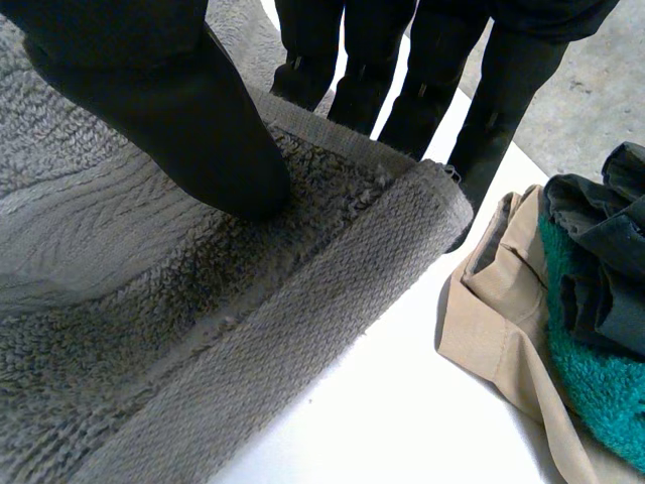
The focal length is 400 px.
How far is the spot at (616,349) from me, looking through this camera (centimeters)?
18.6 cm

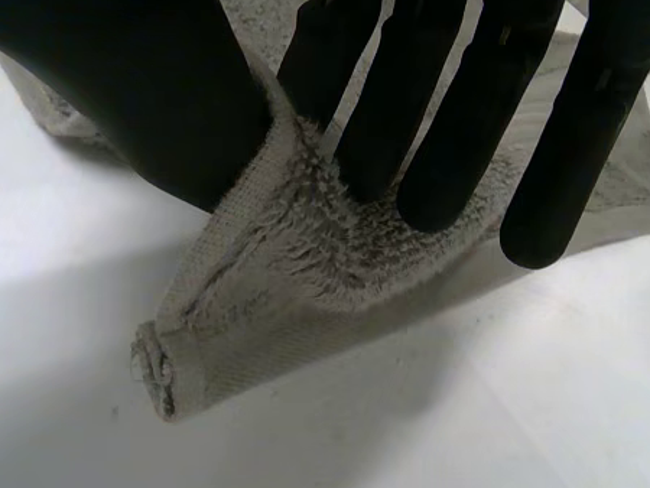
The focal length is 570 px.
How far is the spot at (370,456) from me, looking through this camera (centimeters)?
13.8 cm

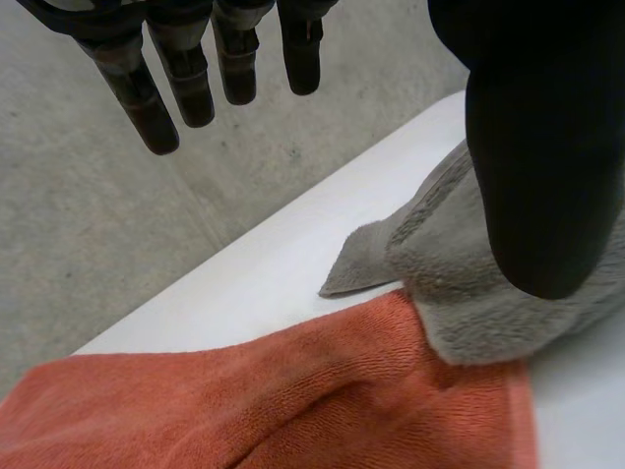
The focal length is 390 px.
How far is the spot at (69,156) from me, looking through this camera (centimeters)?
54.7 cm

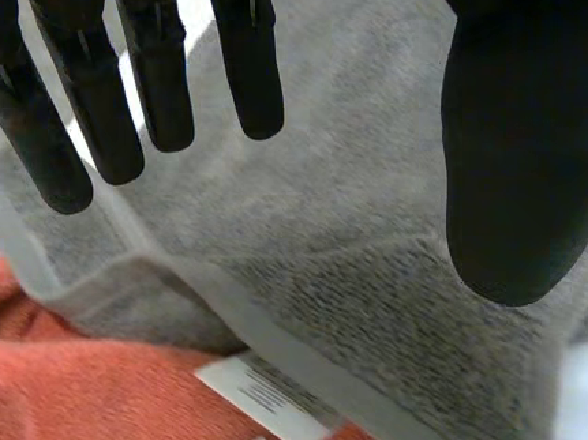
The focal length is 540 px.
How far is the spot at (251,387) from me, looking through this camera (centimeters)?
18.7 cm

